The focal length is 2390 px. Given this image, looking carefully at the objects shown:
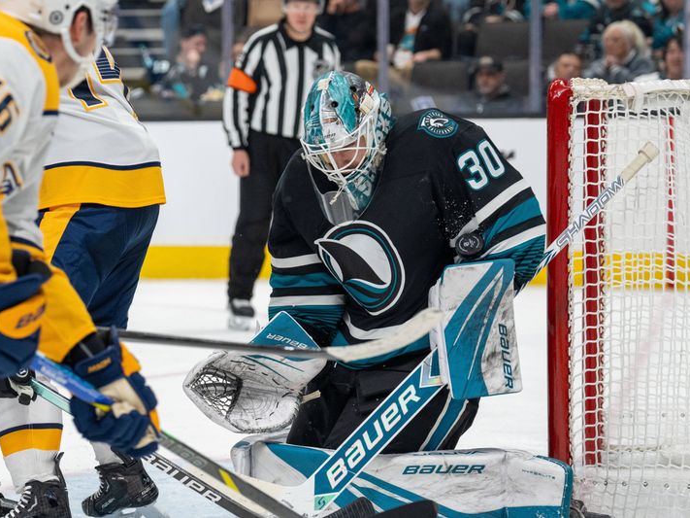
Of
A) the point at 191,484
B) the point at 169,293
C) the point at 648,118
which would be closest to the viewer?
the point at 191,484

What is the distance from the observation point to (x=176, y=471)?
4.37 meters

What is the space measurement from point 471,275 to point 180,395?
3014 millimetres

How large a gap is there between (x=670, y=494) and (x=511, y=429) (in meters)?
1.46

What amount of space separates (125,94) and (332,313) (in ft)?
2.12

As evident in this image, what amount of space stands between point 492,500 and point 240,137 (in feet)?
19.2

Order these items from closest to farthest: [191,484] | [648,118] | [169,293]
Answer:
[191,484] < [648,118] < [169,293]

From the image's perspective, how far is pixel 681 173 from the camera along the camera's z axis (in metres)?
5.36

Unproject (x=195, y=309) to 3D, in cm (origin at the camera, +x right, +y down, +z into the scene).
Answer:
(-69, 23, 1106)

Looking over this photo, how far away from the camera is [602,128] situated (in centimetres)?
513

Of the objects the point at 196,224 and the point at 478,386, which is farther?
the point at 196,224

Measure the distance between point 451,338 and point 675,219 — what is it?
3.63 feet

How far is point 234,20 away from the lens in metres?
12.8

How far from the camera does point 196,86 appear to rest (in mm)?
13130

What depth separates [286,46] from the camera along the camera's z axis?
414 inches

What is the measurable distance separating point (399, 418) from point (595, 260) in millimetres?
915

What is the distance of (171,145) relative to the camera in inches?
503

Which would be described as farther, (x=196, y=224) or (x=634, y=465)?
(x=196, y=224)

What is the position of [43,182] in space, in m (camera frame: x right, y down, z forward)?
(-0.60, -0.15, 4.74)

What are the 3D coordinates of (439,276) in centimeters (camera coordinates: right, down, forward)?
(19, 4, 492)

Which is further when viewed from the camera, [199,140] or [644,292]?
[199,140]

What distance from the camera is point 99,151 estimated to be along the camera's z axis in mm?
4795

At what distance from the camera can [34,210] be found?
3455mm
